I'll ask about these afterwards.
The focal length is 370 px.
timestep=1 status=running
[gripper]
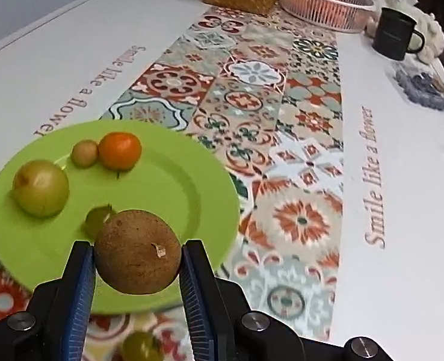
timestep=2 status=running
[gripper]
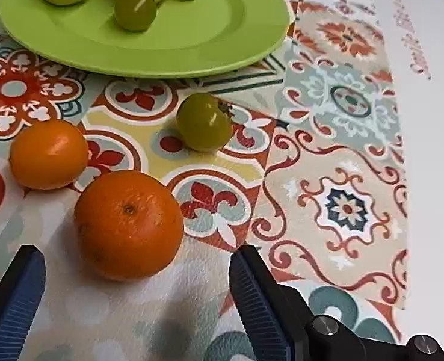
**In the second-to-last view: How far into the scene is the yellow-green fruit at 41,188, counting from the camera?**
26.8 centimeters.

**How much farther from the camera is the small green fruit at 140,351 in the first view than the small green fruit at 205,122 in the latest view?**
4.2 centimeters.

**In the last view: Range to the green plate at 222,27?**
25.4 centimeters.

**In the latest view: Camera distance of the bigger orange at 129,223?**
12.3 centimeters.

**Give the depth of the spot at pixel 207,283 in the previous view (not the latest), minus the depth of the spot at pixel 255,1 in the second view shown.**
-17.1 centimeters.

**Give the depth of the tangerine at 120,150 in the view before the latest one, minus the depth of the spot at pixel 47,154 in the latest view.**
19.1 centimeters.

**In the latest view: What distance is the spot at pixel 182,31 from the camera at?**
24.2 centimeters.

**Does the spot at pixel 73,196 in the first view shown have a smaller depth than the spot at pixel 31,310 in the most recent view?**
No.

